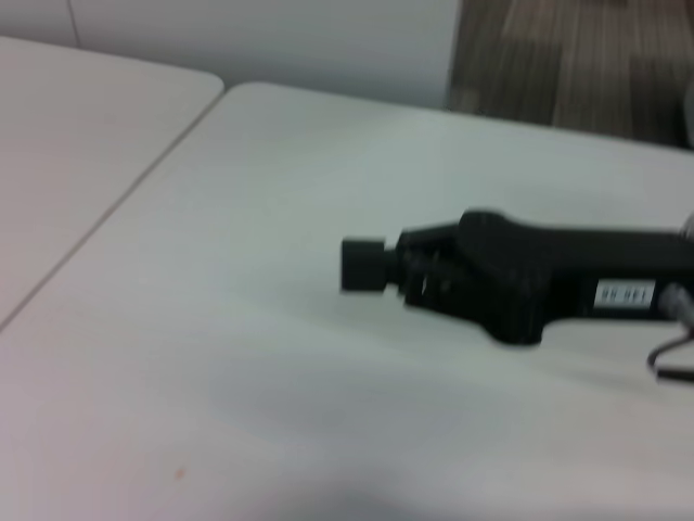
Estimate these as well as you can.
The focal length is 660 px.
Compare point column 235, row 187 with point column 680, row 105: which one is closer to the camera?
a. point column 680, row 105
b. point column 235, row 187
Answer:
b
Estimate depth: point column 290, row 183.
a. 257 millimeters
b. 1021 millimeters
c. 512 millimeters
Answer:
c
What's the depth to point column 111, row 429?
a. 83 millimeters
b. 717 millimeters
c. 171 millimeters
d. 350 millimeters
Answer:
d
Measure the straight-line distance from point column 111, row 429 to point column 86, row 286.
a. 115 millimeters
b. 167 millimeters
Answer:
a
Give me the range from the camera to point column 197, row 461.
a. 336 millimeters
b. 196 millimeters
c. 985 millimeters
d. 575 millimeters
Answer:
a
